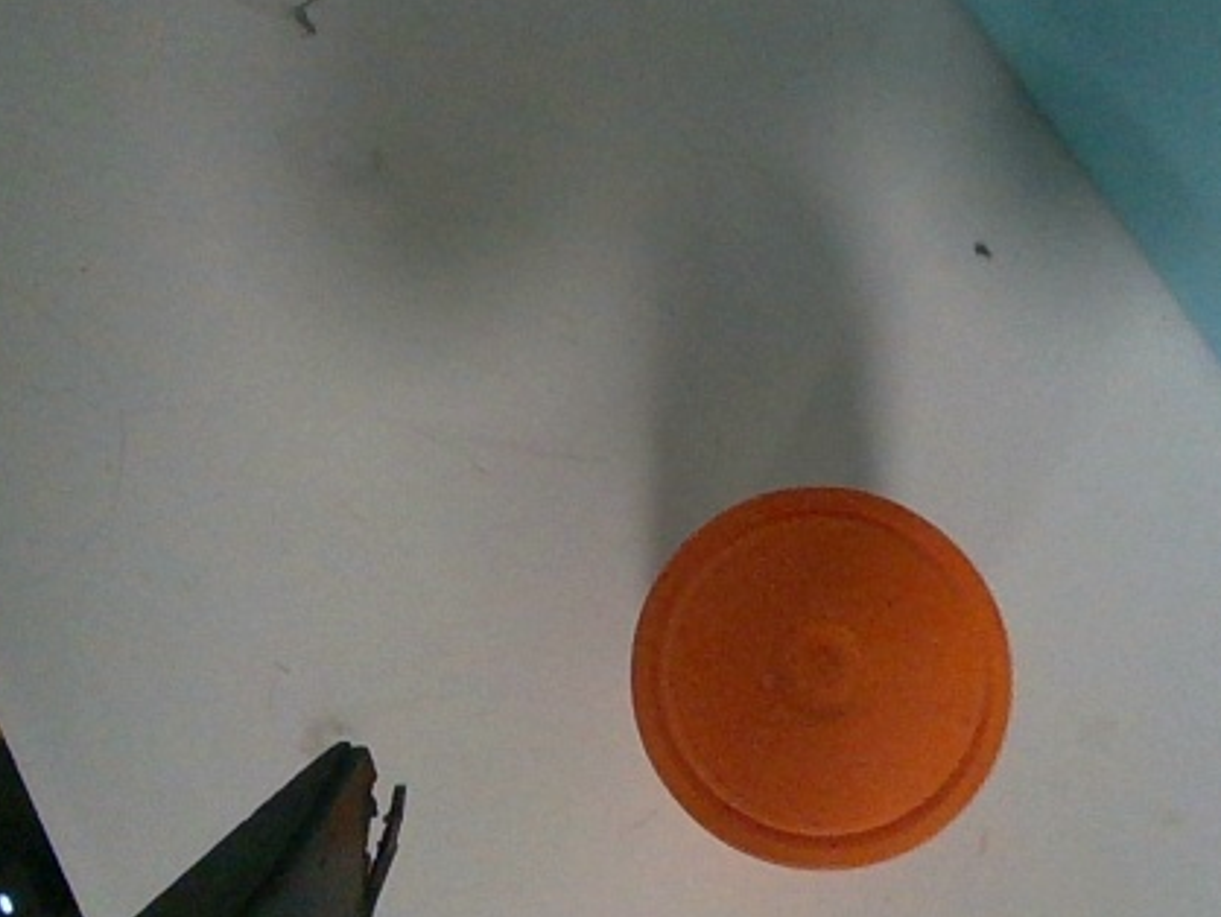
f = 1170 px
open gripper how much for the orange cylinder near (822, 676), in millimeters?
43 mm

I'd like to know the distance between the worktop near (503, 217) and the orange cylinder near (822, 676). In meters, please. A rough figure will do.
0.14 m

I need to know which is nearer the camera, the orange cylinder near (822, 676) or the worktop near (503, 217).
The orange cylinder

